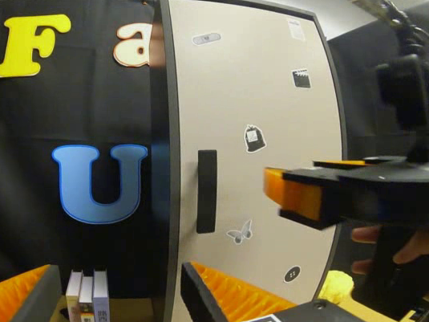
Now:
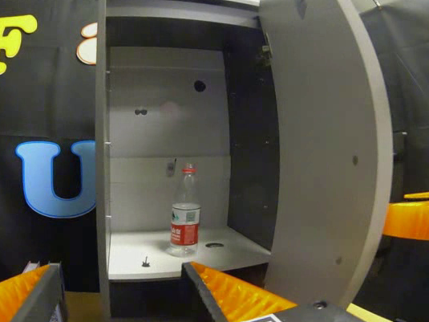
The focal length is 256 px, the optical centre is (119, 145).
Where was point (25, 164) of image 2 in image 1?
[61, 168]
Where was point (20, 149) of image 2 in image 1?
[56, 153]
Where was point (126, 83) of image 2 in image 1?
hidden
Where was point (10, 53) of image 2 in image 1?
[44, 53]
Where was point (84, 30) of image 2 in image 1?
[120, 32]
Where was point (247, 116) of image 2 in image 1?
hidden
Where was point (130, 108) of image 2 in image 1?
hidden
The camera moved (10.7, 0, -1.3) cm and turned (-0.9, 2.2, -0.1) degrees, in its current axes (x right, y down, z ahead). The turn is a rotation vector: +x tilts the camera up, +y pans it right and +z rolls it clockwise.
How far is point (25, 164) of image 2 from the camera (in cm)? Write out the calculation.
Same point in image 1: (61, 168)
Lens distortion: too large to triangulate
Depth by eye ~ 85.3 cm
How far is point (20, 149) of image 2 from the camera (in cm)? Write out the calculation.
Same point in image 1: (56, 153)
Lens distortion: too large to triangulate
Depth by eye ~ 85.4 cm
